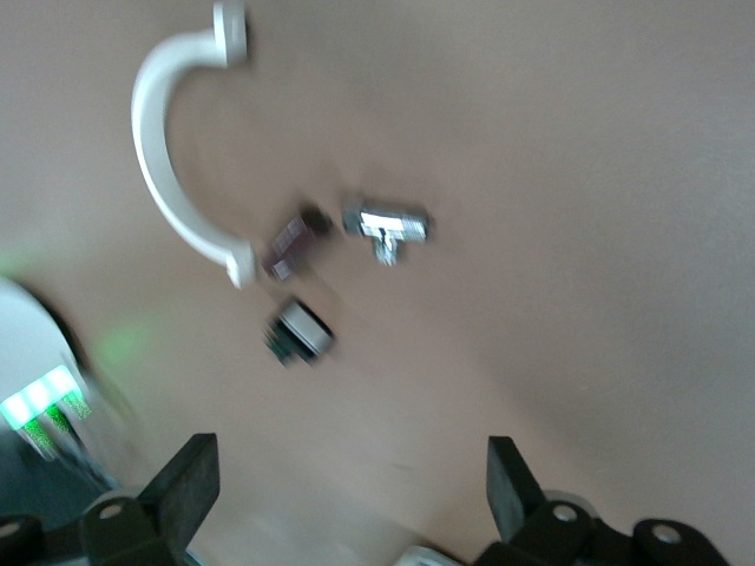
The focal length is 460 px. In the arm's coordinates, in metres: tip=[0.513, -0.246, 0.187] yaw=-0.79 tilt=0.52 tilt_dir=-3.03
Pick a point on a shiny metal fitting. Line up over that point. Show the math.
Shiny metal fitting: pixel (387, 223)
Where the gripper would land: (456, 254)
Error right in the image ≈ -0.046 m
Error up in the image ≈ 0.023 m
Image right, in the arm's axes = (cos(yaw), sin(yaw)) = (cos(-0.79), sin(-0.79)) = (0.704, -0.710)
Image up, in the arm's axes = (-sin(yaw), cos(yaw)) = (0.710, 0.704)
Move = error right * image right + error up * image up = -0.046 * (0.704, -0.710) + 0.023 * (0.710, 0.704) = (-0.016, 0.049) m
New position = tip + move = (0.513, -0.246) + (-0.016, 0.049) = (0.497, -0.197) m
Distance to move = sqrt((-0.016)^2 + 0.049^2) = 0.052 m
Lined up before moving (within 0.02 m)? 0.052 >= 0.02, so no
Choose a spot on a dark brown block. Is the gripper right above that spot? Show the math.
Dark brown block: pixel (286, 245)
Where the gripper would land: (456, 254)
Error right in the image ≈ -0.125 m
Error up in the image ≈ -0.001 m
Image right, in the arm's axes = (cos(yaw), sin(yaw)) = (cos(-0.79), sin(-0.79)) = (0.704, -0.710)
Image up, in the arm's axes = (-sin(yaw), cos(yaw)) = (0.710, 0.704)
Move = error right * image right + error up * image up = -0.125 * (0.704, -0.710) + (-0.001) * (0.710, 0.704) = (-0.089, 0.088) m
New position = tip + move = (0.513, -0.246) + (-0.089, 0.088) = (0.424, -0.158) m
Distance to move = sqrt((-0.089)^2 + 0.088^2) = 0.125 m
Lined up (within 0.02 m)? 0.125 >= 0.02, so no
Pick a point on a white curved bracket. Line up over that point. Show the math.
White curved bracket: pixel (151, 140)
Where the gripper would land: (456, 254)
Error right in the image ≈ -0.240 m
Error up in the image ≈ 0.070 m
Image right, in the arm's axes = (cos(yaw), sin(yaw)) = (cos(-0.79), sin(-0.79)) = (0.704, -0.710)
Image up, in the arm's axes = (-sin(yaw), cos(yaw)) = (0.710, 0.704)
Move = error right * image right + error up * image up = -0.240 * (0.704, -0.710) + 0.070 * (0.710, 0.704) = (-0.119, 0.220) m
New position = tip + move = (0.513, -0.246) + (-0.119, 0.220) = (0.394, -0.026) m
Distance to move = sqrt((-0.119)^2 + 0.220^2) = 0.250 m
Lined up before moving (within 0.02 m)? 0.250 >= 0.02, so no
